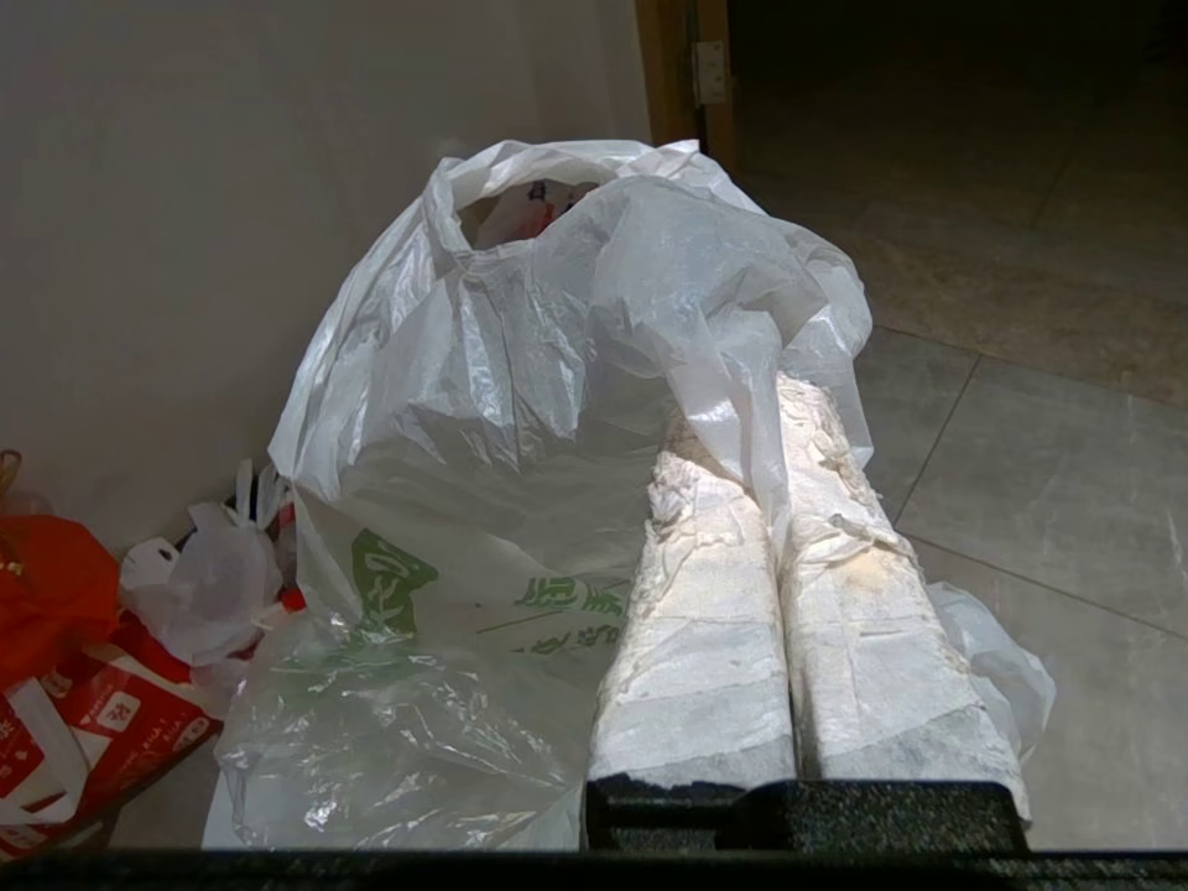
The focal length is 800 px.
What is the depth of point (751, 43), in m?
2.176
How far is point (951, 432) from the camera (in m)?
1.092
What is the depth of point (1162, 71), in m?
1.853
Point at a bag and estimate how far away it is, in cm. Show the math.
Location: (37, 753)
Edges: (9, 690), (76, 816)
Size in pixels = √((76 - 9)² + (816 - 690)²) = 143 px
Actual size ≈ 13.0 cm
Distance from the camera = focal length · actual size / size in pixels = 800 · 13.0 / 143 = 72.7 cm
